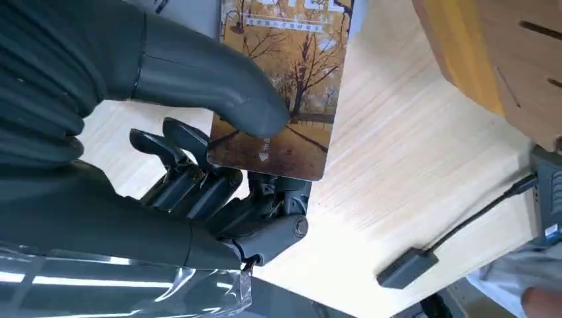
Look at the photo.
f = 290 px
Prompt: From this vantage point, how far off is the spot at pixel (201, 148)?
Response: About 142 millimetres

Prompt: From this vantage point, how far off is the spot at pixel (421, 87)?
Response: About 213 millimetres

Prompt: From this vantage point, how far off is the spot at pixel (546, 59)?
Response: About 108 millimetres

Prompt: From this vantage point, how far off is the spot at pixel (360, 258)?
Response: About 368 millimetres

Prompt: From this vantage point, how far off is the spot at pixel (464, 260)?
Response: About 466 millimetres

Prompt: From this vantage point, how far off is the spot at pixel (414, 183)?
Response: About 287 millimetres

Prompt: Let me know the depth of the spot at pixel (414, 137).
Response: About 245 millimetres

